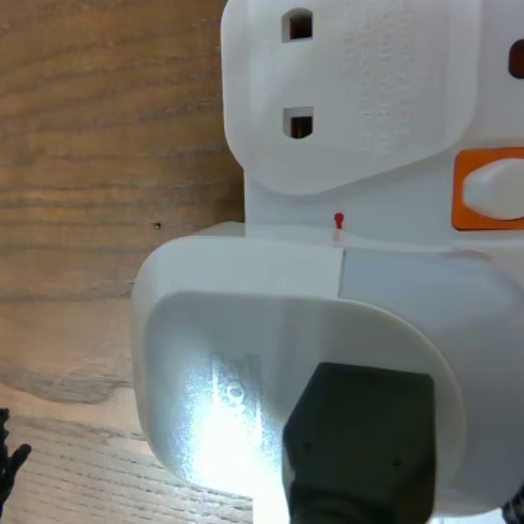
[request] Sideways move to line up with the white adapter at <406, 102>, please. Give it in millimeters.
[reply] right by 34
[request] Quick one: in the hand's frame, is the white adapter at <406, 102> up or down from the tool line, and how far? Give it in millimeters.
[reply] up by 61
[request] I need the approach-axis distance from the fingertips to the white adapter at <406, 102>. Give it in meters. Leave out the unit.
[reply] 0.020
